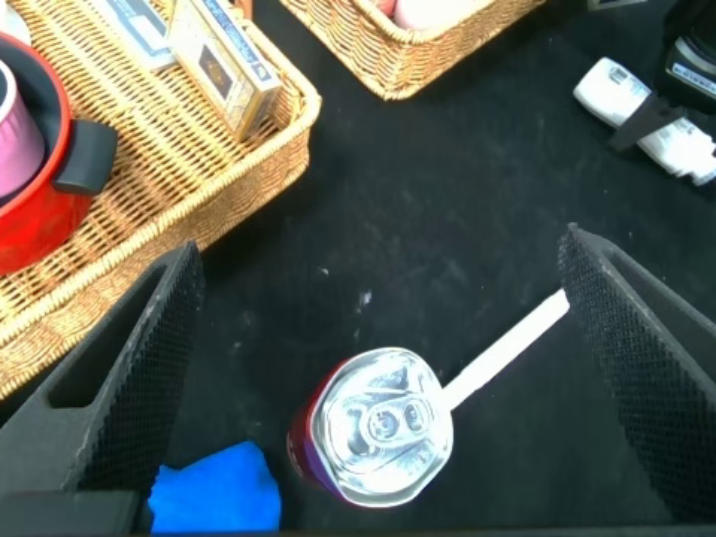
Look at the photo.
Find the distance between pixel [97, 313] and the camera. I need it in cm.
Somewhere near 29.0 cm.
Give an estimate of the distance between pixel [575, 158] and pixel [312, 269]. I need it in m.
My estimate is 0.259 m.
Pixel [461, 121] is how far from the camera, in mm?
The camera is 423 mm from pixel [461, 121].
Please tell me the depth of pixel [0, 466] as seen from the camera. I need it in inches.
Looks like 2.5 in.
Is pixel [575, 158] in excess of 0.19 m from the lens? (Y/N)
Y.
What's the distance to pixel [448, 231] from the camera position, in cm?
The depth is 38.0 cm.
